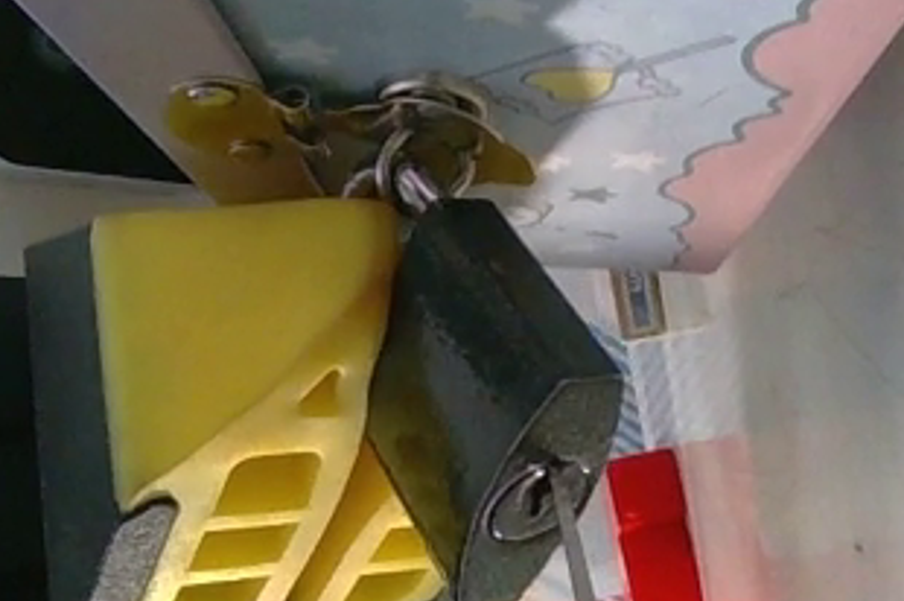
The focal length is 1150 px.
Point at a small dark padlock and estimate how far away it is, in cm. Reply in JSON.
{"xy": [497, 392], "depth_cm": 10.5}
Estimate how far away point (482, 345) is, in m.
0.106
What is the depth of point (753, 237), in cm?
29.2
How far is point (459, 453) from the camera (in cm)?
10.9
